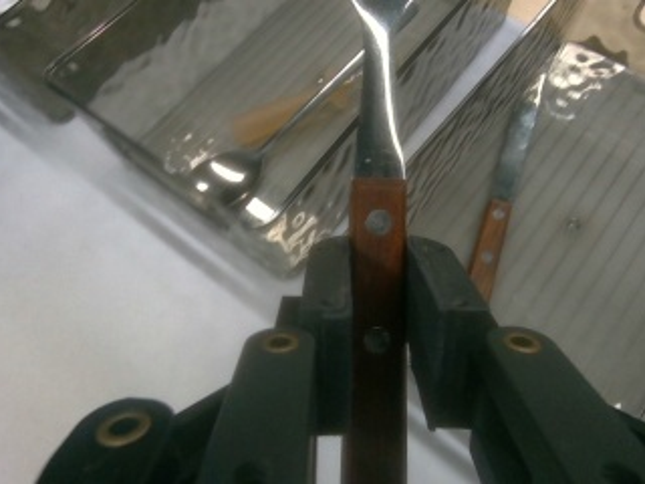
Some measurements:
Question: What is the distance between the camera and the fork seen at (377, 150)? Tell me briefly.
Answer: Estimated at 87 mm.

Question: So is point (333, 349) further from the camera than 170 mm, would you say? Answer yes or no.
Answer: no

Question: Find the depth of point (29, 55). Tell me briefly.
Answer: About 269 mm from the camera.

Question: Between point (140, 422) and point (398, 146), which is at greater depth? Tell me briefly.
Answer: Point (398, 146), by depth.

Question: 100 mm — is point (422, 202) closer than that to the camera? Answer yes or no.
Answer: no

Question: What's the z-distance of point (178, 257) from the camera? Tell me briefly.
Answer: Somewhere near 265 mm.

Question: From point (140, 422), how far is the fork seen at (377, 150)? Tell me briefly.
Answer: Looks like 62 mm.

